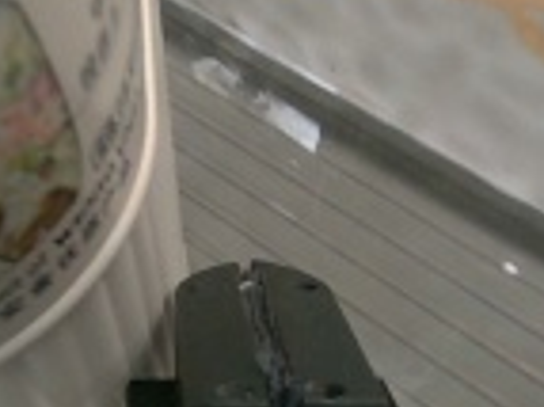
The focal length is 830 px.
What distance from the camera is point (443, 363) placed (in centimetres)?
18.8

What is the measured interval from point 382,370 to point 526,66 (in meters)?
0.072

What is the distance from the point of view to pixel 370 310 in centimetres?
19.4

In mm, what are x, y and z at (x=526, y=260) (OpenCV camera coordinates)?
(59, 14, 203)

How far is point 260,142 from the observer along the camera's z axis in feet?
0.720

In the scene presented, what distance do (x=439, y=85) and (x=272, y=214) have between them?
5.0cm

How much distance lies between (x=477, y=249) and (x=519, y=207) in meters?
0.016

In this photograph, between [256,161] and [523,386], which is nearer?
[523,386]

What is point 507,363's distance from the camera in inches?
7.43

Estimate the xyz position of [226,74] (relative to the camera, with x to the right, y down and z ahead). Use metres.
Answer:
(-0.013, -0.035, 0.232)

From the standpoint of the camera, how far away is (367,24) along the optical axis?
20.6 cm

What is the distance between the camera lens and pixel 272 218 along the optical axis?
20.7 centimetres

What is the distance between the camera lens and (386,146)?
22.0cm

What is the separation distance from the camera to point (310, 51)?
0.226 metres

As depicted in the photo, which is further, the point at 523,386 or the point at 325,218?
the point at 325,218

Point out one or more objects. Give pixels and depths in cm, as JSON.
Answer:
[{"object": "tray floor", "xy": [488, 329], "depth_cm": 19.3}]

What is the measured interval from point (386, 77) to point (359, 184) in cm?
2.7
